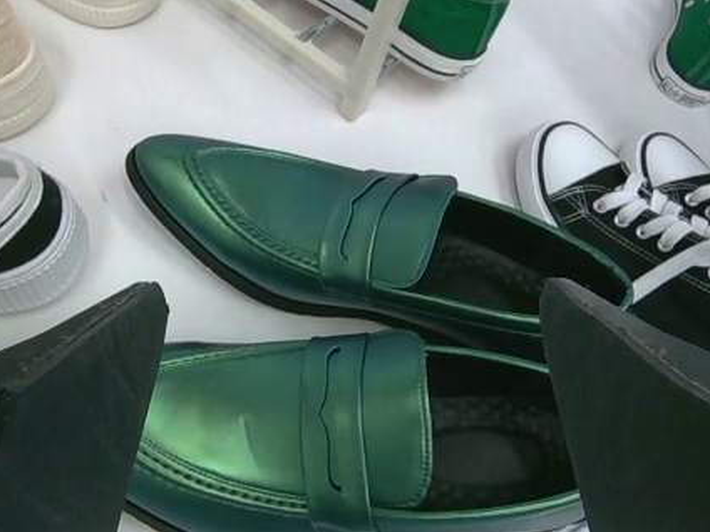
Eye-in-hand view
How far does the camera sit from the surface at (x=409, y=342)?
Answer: Roughly 31.4 cm.
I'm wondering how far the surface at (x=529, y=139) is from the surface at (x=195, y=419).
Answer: Around 31.2 cm.
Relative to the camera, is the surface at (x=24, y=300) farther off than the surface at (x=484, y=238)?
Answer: no
